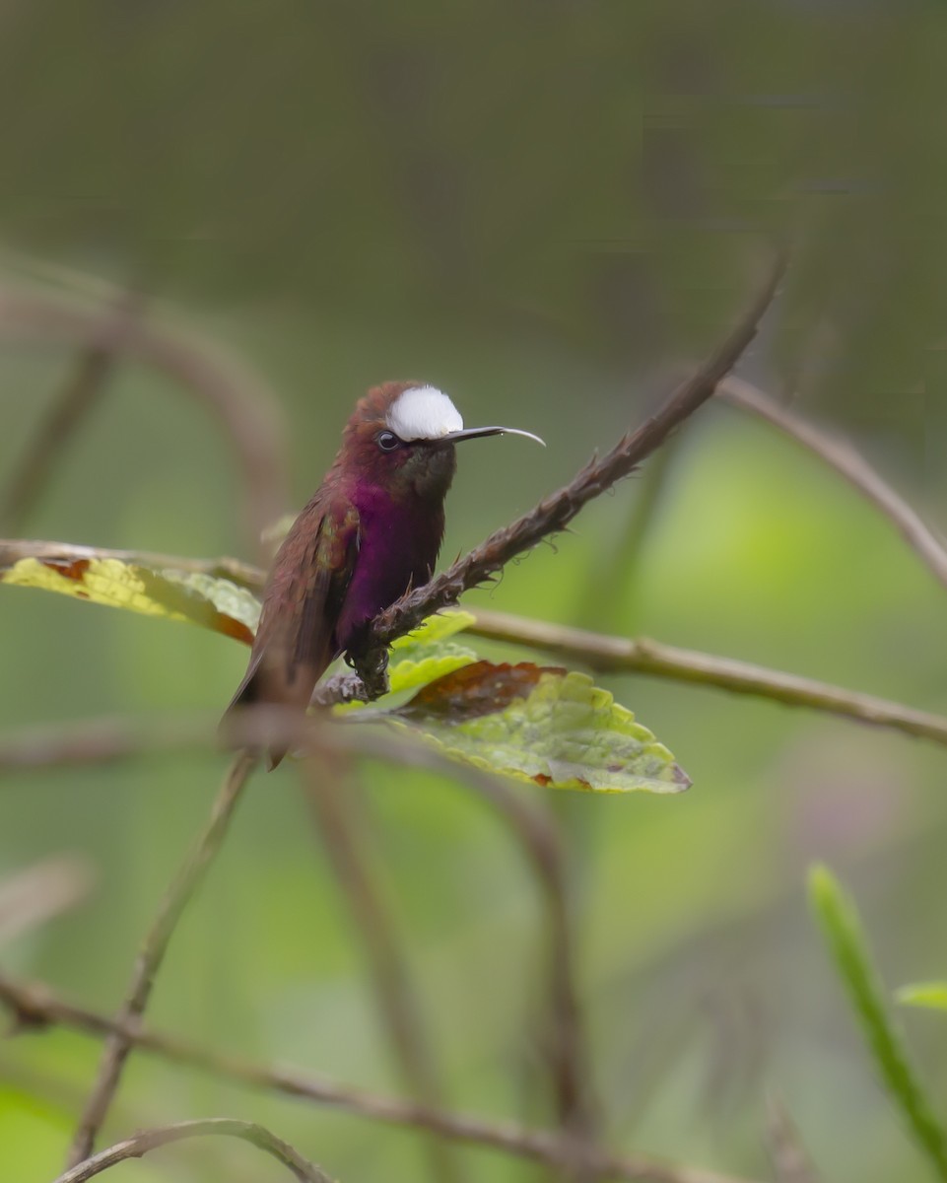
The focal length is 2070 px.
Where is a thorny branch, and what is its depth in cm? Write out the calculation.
Pixel: (563, 501)
Edges: (361, 670), (786, 259)
Size in pixels = √((786 − 361)² + (670 − 259)²) = 591 px
True size ≈ 8.0 cm
Distance = focal length × true size / size in pixels = 2070 × 8.0 / 591 = 28.0 cm
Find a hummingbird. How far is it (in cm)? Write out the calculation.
Pixel: (357, 542)
Edges: (268, 765), (442, 392)
Size in pixels = √((442 − 268)² + (765 − 392)²) = 412 px
True size ≈ 7.2 cm
Distance = focal length × true size / size in pixels = 2070 × 7.2 / 412 = 36.2 cm
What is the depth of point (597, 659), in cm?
42.8
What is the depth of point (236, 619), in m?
0.363
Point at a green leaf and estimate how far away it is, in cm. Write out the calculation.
Pixel: (540, 730)
Edges: (374, 711), (687, 777)
Size in pixels = √((687 − 374)² + (777 − 711)²) = 320 px
True size ≈ 5.1 cm
Distance = focal length × true size / size in pixels = 2070 × 5.1 / 320 = 33.0 cm
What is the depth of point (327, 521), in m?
0.368
